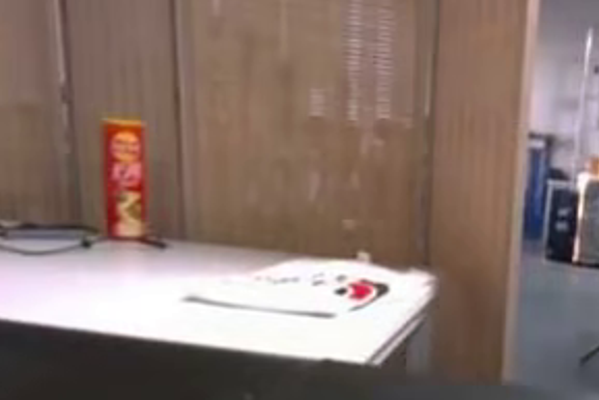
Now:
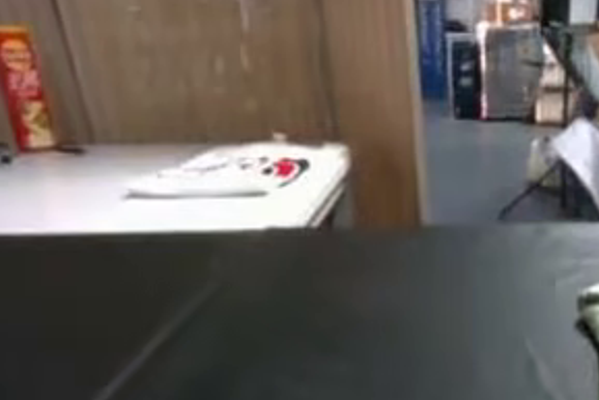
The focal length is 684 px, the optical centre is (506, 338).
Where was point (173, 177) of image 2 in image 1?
[240, 285]
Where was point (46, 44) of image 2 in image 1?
[160, 141]
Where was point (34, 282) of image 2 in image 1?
[30, 390]
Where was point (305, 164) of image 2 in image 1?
[384, 289]
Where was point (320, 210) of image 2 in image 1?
[390, 341]
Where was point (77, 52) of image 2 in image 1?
[189, 152]
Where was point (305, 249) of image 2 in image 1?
[358, 394]
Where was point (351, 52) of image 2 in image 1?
[456, 182]
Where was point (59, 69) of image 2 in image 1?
[166, 165]
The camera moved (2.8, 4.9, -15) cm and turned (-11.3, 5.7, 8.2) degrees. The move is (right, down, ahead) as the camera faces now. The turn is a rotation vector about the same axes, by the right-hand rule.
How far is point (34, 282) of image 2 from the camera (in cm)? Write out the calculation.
Same point in image 1: (30, 390)
Lens distortion: small
With the camera's turn undone = (30, 390) rotated by (11.3, -5.7, -8.2) degrees = (-72, 332)
Disparity in x = -72 − 34 = -106 px
Pixels from centre = -72 − 506 = -578 px
Depth = (focal length × move right − pixels from centre × move ahead) / disparity = (684 × 2.8 − (-578) × (-15)) / (-106) = (1915.2 − 8670) / (-106) = -6754.8 / (-106) = 63.7 cm
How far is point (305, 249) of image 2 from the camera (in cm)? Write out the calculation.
Same point in image 1: (358, 394)
Lens distortion: small
With the camera's turn undone = (358, 394) rotated by (11.3, -5.7, -8.2) degrees = (285, 285)
Disparity in y = 285 − 249 = 36 px
Pixels from centre = 285 − 338 = -53 px
Depth = (focal length × move down − pixels from centre × move ahead) / disparity = (684 × 4.9 − (-53) × (-15)) / 36 = (3351.6 − 795) / 36 = 2556.6 / 36 = 71.0 cm
